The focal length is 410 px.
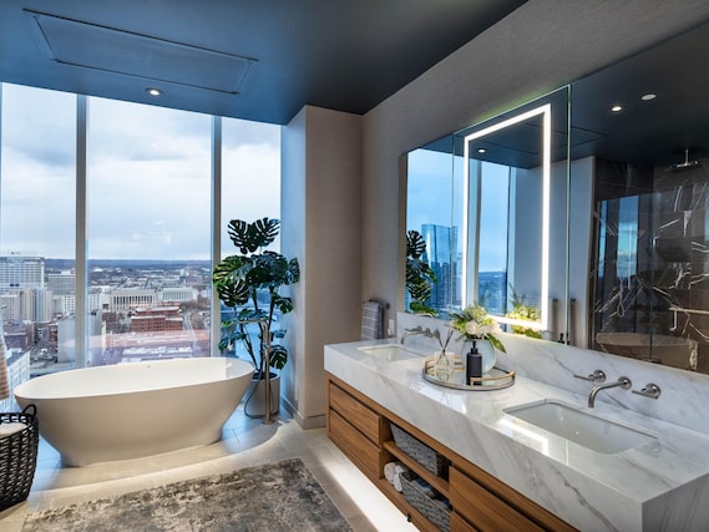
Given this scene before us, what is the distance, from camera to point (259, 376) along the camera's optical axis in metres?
3.88

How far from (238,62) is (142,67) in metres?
0.70

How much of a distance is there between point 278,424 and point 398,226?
6.74 ft

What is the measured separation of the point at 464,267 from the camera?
8.62 feet

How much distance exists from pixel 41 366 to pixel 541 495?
4.07m

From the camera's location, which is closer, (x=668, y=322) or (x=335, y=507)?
(x=668, y=322)

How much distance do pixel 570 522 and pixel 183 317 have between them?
3.67 m

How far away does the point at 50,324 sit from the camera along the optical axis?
3.66 m

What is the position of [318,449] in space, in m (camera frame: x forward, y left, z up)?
(3.21, 0.28, -1.42)

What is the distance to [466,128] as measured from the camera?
2.55 metres

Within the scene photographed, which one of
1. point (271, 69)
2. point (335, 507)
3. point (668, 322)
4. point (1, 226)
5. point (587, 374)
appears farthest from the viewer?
point (1, 226)

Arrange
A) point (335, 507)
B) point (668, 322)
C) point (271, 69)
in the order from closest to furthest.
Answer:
point (668, 322) → point (335, 507) → point (271, 69)

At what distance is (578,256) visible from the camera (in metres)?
1.86

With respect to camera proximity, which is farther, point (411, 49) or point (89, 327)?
point (89, 327)

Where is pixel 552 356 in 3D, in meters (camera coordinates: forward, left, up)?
(1.99, -0.96, -0.44)

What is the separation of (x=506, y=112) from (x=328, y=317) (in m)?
2.22

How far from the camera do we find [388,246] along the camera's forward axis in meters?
3.41

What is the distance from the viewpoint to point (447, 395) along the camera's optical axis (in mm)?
1917

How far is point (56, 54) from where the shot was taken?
277cm

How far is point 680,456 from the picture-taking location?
1.27 metres

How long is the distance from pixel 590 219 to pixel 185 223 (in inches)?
139

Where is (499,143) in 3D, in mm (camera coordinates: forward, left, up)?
(2342, -821, 693)

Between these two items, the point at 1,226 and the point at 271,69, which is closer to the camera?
the point at 271,69
